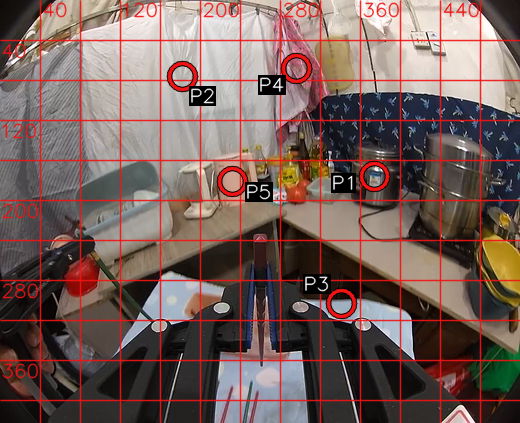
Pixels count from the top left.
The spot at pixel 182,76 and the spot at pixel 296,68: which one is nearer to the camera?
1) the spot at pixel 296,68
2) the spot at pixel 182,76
2) the spot at pixel 182,76
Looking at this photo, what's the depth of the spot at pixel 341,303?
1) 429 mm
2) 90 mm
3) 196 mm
1) 429 mm
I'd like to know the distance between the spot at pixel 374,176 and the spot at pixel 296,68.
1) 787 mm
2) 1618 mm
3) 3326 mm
1) 787 mm
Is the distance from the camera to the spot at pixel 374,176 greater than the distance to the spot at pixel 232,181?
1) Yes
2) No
2) No
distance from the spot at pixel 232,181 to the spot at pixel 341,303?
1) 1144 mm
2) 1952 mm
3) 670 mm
3) 670 mm
